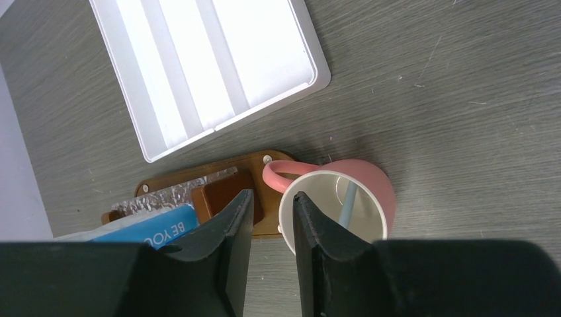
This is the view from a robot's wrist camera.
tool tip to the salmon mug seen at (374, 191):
9 cm
